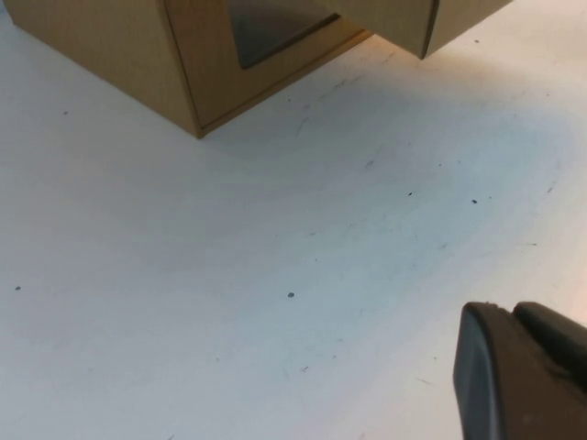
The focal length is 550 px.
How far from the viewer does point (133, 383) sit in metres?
0.241

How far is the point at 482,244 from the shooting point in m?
0.276

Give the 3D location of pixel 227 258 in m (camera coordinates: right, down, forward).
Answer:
(-0.031, 0.016, 0.286)

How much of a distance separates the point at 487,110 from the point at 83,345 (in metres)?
0.271

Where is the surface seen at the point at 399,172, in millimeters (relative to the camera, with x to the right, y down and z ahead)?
(64, -31, 318)

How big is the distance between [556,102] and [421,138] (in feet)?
0.298

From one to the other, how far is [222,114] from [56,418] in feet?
0.674

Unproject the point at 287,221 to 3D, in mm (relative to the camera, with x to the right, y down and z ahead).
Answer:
(0, -3, 300)

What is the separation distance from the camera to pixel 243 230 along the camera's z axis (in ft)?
0.981

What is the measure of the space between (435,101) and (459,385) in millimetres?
280

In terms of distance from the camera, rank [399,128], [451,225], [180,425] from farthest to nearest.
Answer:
[399,128] → [451,225] → [180,425]

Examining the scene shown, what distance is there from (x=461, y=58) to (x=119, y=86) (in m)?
0.244

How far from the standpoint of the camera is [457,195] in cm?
30.1

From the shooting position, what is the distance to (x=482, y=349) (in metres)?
0.095

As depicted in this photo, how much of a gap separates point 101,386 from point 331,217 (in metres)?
0.140

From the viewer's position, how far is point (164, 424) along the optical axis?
227 mm

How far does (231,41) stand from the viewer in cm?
33.5

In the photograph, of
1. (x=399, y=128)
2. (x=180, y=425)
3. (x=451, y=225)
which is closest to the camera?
(x=180, y=425)

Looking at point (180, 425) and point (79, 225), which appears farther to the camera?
point (79, 225)

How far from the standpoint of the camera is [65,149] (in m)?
0.363

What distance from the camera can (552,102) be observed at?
0.350 m

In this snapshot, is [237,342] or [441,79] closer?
[237,342]

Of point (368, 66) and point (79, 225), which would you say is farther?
point (368, 66)
